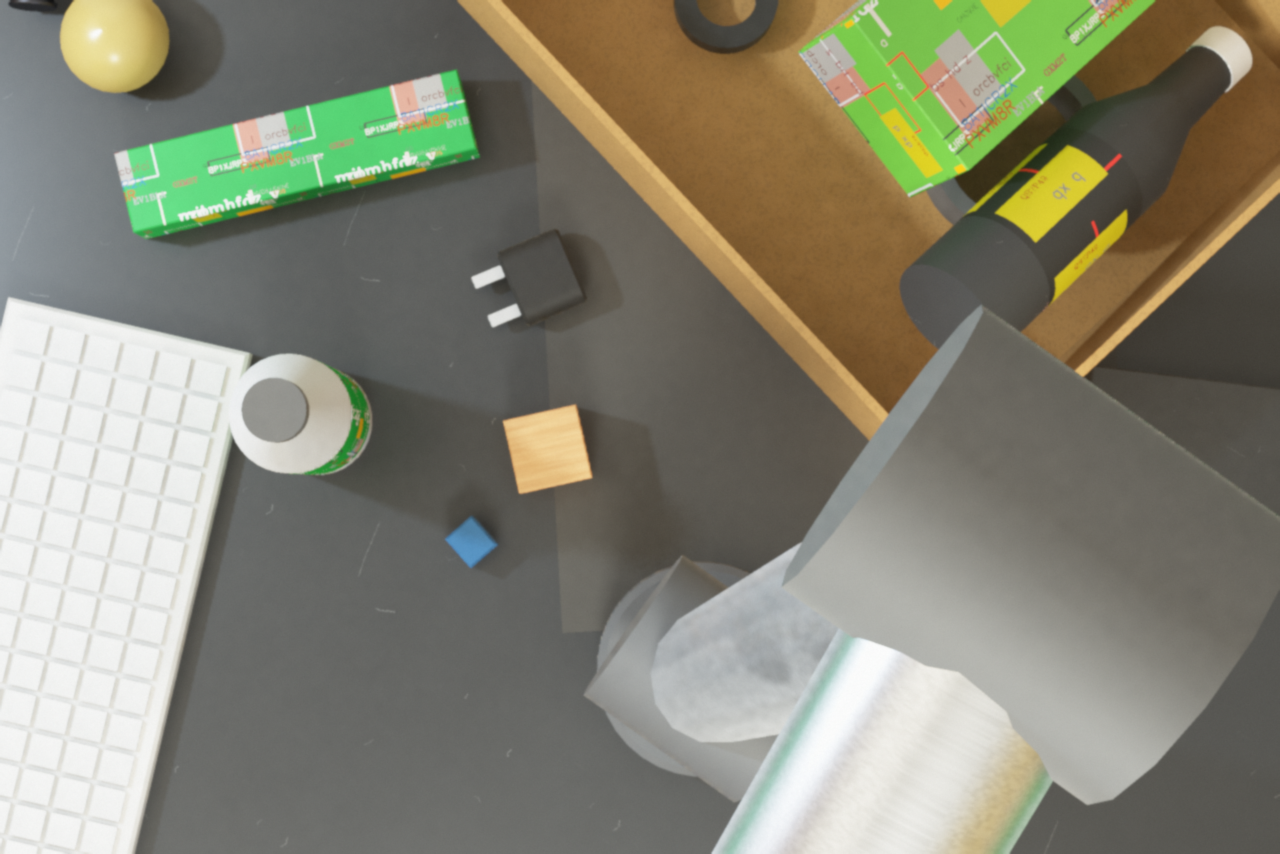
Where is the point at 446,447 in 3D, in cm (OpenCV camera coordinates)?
(-10.3, 1.1, 133.0)

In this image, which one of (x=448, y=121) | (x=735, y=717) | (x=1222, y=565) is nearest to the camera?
(x=1222, y=565)

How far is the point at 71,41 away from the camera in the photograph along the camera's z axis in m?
1.284

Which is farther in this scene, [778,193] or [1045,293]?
[778,193]

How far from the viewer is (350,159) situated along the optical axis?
1.297m

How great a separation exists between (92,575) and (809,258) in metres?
0.412

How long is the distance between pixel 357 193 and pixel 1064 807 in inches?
19.57

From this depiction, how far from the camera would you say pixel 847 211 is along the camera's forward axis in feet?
4.371

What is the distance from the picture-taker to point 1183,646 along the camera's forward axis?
0.569 metres

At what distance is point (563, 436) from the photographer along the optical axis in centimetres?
129.2

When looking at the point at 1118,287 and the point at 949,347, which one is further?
the point at 1118,287

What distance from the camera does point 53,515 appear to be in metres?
1.309

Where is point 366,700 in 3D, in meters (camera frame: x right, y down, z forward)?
(-0.145, 0.145, 1.326)

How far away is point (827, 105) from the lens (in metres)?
1.333

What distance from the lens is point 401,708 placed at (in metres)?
1.326

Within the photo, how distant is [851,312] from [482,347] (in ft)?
0.646

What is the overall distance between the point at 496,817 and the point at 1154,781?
349mm

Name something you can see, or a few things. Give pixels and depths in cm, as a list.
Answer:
- box (297, 155): 129.7 cm
- cube (547, 449): 129.2 cm
